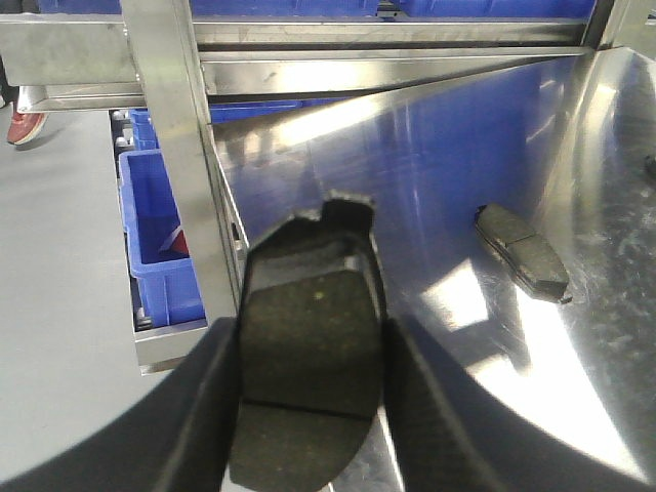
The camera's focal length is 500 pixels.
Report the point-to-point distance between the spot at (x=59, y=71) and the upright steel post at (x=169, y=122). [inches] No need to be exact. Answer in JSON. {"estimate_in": 5}
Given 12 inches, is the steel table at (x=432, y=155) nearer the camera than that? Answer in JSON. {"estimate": false}
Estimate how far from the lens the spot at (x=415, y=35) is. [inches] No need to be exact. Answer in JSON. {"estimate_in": 26}
